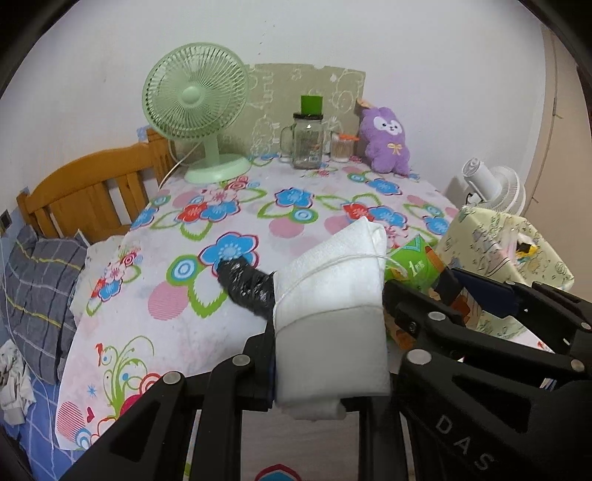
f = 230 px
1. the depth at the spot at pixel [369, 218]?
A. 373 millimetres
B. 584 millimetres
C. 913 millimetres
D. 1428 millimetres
A
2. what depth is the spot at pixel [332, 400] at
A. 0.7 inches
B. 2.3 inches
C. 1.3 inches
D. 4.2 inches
B
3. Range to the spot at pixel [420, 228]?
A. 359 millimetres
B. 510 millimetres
A
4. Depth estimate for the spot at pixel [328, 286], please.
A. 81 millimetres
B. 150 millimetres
A
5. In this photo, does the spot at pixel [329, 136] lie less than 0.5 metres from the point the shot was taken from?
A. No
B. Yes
A
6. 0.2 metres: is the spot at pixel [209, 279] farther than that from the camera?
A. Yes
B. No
A
